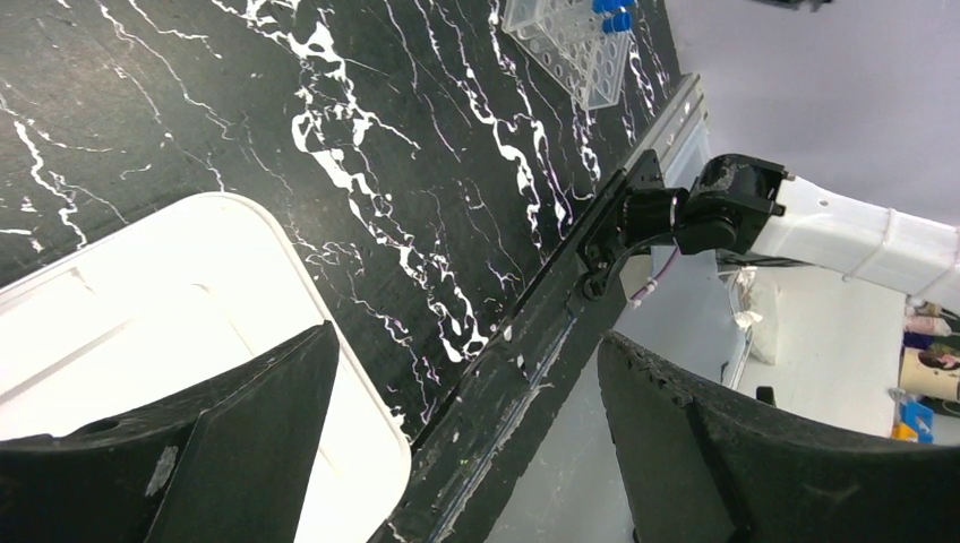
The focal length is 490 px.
If the gripper shifted slightly left, as seen from its camera, would its distance to the blue cap at <618, 23> become larger or smaller?

Larger

Which border of the image, left or right, is nearer to the white tray at <181, 296>?

Left

